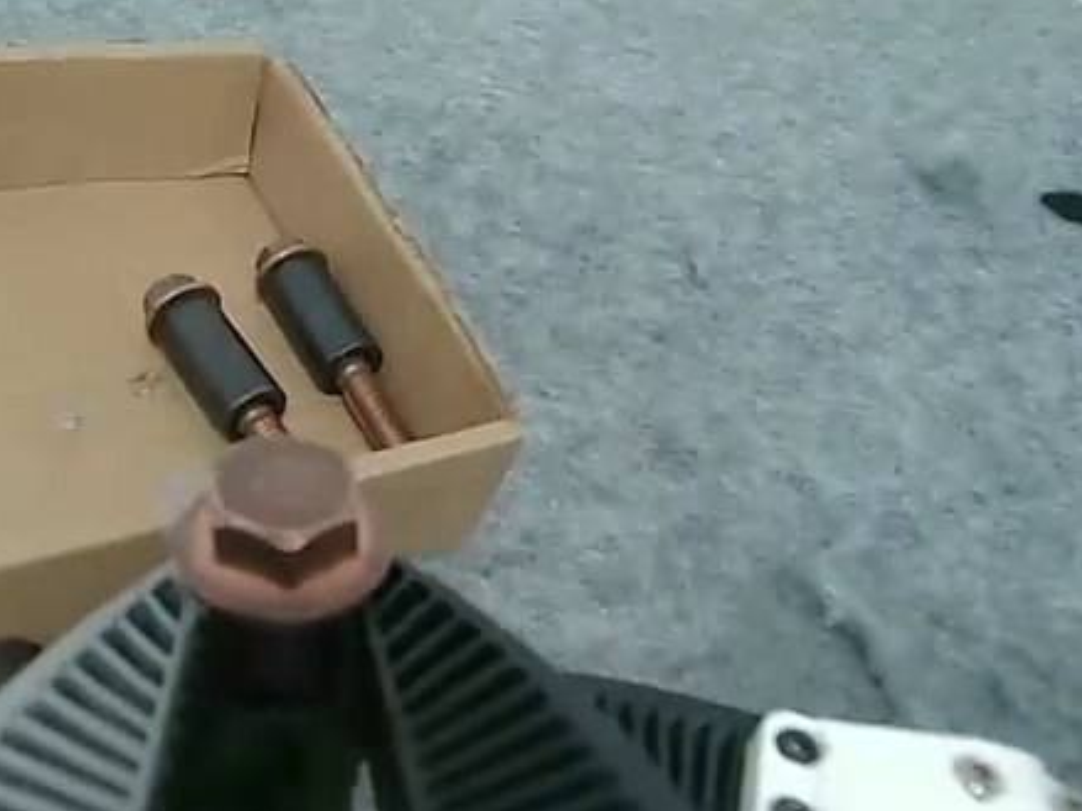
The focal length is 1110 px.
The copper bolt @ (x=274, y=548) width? about 0.019m
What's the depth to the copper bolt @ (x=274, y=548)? about 0.110m
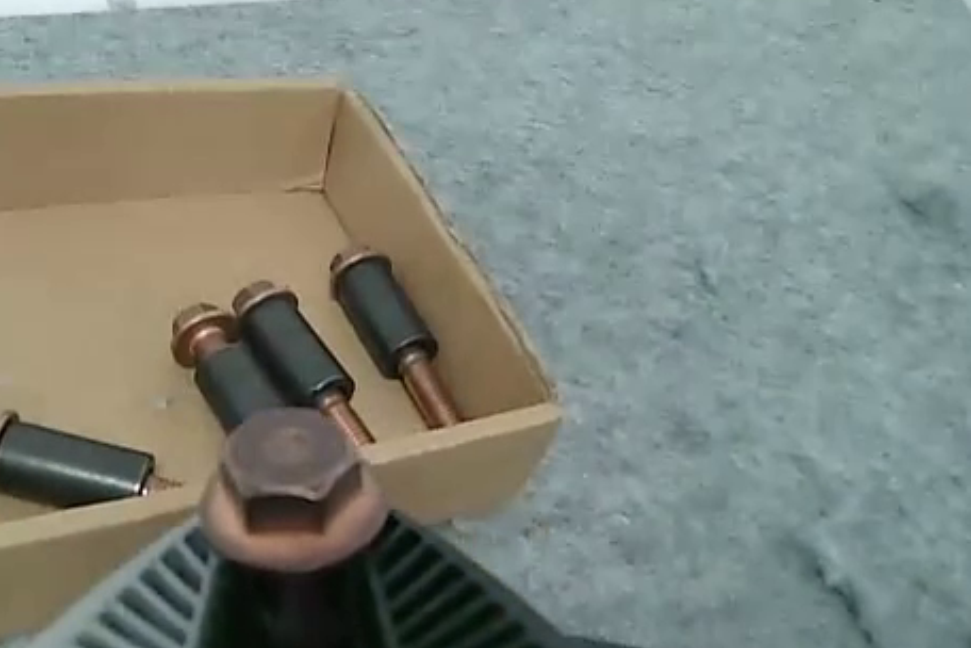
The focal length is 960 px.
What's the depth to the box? about 0.298m
